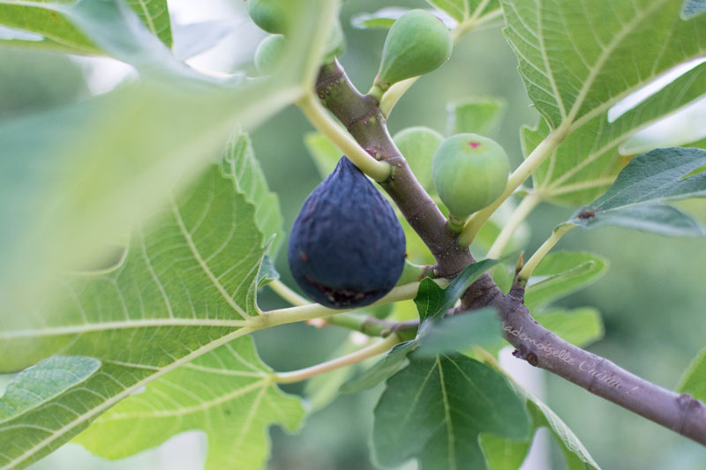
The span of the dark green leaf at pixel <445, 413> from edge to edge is 5.1 cm.
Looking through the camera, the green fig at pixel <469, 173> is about 31.7 cm away.
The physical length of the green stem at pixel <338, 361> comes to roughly 5.6 cm.
